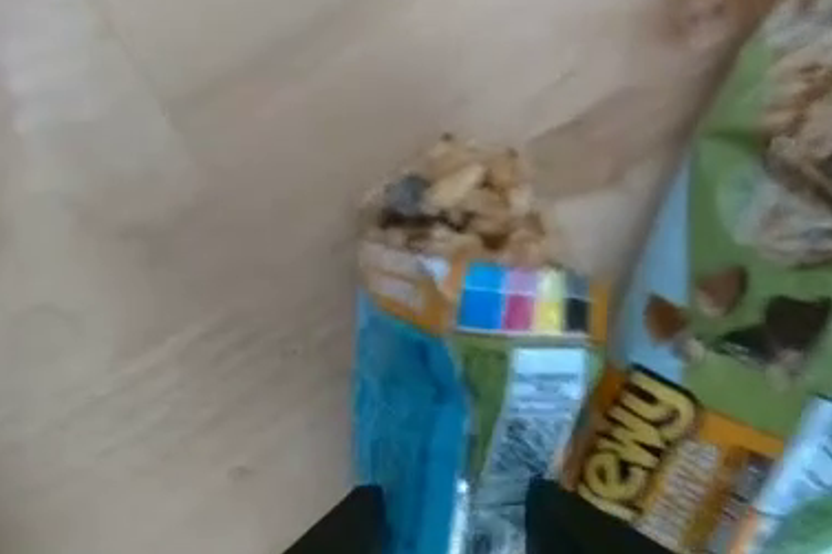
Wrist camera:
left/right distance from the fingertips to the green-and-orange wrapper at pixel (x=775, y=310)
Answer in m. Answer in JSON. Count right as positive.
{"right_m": 0.048}
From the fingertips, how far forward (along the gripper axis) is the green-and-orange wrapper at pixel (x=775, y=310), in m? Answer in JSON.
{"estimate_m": 0.006}
